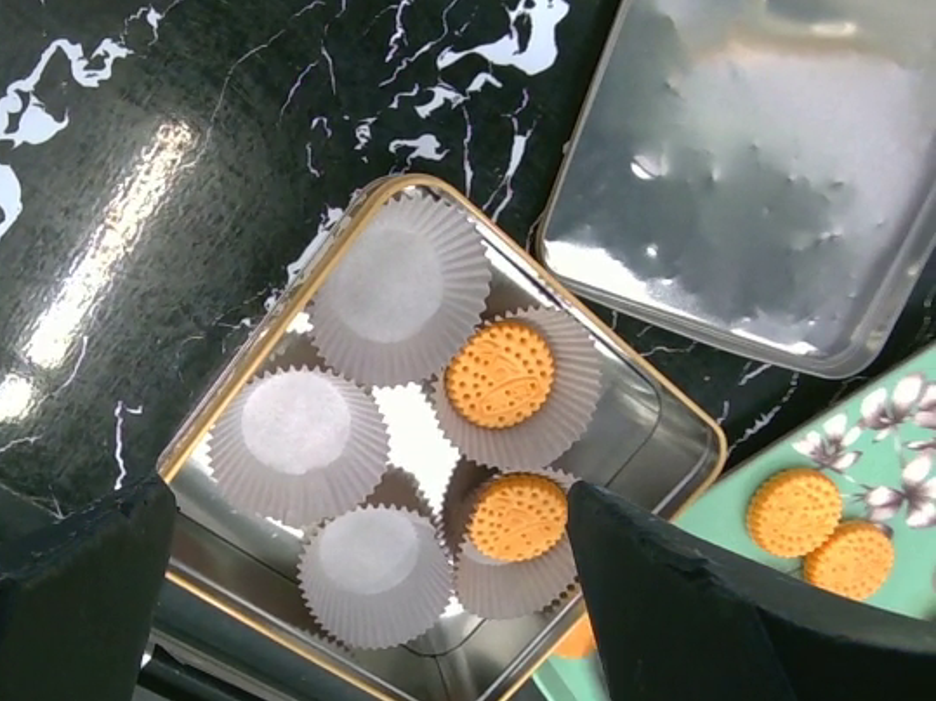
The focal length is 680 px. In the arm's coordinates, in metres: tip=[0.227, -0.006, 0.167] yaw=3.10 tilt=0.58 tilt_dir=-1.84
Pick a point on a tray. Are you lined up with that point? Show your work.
Tray: at (652, 446)
Spot straight below the gripper: (330, 355)
Error right in the picture: about 0.155 m
Error up in the picture: about -0.053 m
Picture right, in the arm's axes = (cos(yaw), sin(yaw)) = (cos(3.10), sin(3.10)) = (-0.999, 0.042)
Picture up, in the arm's axes = (-sin(yaw), cos(yaw)) = (-0.042, -0.999)
Move = error right * picture right + error up * picture up = 0.155 * (-0.999, 0.042) + (-0.053) * (-0.042, -0.999) = (-0.153, 0.059) m
Target = tip + move = (0.227, -0.006) + (-0.153, 0.059) = (0.074, 0.053) m
Length of the move = sqrt((-0.153)^2 + 0.059^2) = 0.164 m
Lined up (within 0.02 m)? 0.164 >= 0.02, so no
